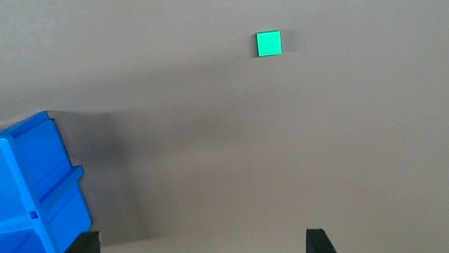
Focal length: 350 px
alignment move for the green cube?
Needs 3.0 inches to the right and 4.8 inches up to point at the green cube.
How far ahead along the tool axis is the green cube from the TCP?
15.4 inches in the pointing direction.
